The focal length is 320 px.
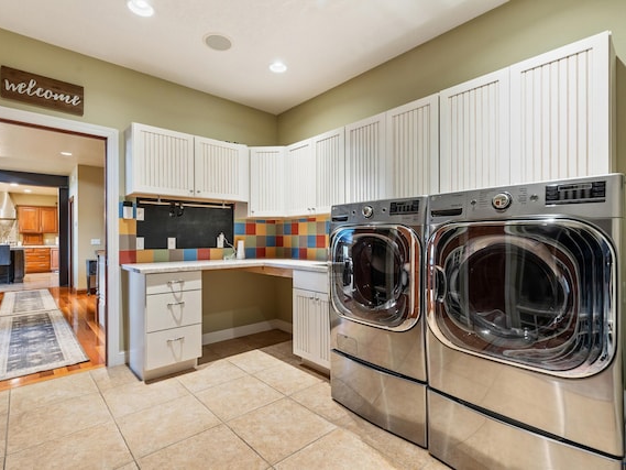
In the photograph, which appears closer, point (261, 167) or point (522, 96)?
point (522, 96)

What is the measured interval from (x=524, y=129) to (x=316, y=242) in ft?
7.08

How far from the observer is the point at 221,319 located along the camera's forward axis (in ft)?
11.5

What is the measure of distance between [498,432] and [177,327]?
7.25 ft

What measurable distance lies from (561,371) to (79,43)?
3.64 m

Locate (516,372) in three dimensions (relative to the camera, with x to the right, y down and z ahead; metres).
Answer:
(0.86, 0.59, 1.41)

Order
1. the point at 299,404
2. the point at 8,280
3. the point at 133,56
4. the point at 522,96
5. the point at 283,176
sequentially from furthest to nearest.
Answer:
the point at 8,280, the point at 283,176, the point at 133,56, the point at 299,404, the point at 522,96

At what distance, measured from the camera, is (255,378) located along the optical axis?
2567 millimetres

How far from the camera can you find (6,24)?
221 centimetres

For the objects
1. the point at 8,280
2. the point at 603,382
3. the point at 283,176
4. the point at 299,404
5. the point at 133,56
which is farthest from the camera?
the point at 8,280

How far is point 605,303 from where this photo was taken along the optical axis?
1221mm

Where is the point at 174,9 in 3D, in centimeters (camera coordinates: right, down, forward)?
(-92, -150, 210)

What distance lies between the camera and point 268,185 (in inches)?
134

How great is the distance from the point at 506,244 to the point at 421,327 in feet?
1.97

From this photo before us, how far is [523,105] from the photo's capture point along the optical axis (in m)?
1.77

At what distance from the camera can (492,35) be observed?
2.20 m

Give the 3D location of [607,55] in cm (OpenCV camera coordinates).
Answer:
(134, -82, 152)

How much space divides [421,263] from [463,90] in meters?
1.10

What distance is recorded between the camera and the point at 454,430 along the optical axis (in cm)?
159

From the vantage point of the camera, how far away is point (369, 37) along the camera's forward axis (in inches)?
98.0

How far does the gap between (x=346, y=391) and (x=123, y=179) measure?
8.33ft

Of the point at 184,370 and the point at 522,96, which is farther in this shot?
the point at 184,370
